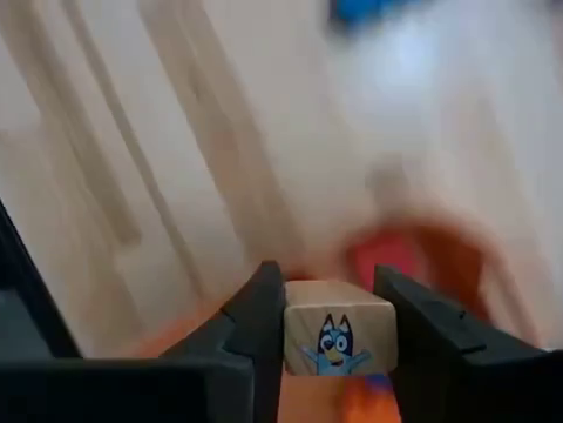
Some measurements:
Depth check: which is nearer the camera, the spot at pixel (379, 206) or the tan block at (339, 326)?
The tan block at (339, 326)
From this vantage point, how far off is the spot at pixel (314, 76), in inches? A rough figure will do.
9 in
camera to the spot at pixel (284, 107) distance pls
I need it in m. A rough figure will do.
0.24 m
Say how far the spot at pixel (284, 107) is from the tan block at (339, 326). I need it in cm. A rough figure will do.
18 cm
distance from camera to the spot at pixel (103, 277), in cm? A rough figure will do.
27 cm
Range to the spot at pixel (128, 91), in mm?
249 mm
